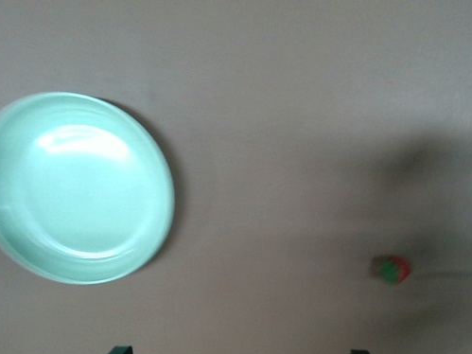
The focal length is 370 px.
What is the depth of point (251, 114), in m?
0.383
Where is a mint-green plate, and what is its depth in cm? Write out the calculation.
Location: (71, 185)
Opposite edges: (71, 94), (71, 282)
Span in the image = 282 - 94 = 188 px
Actual span ~ 19.7 cm
Distance = focal length * actual span / span in the image = 370 * 19.7 / 188 = 38.8 cm
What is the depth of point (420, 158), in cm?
40.0
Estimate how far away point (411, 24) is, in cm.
36.5
